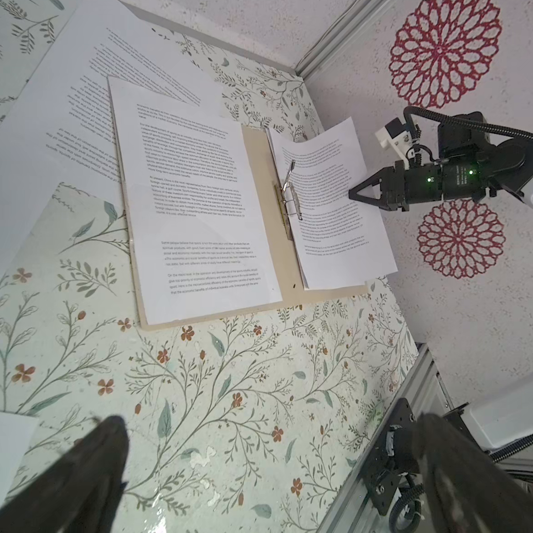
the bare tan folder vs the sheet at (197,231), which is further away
bare tan folder
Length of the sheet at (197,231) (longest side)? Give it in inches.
11.7
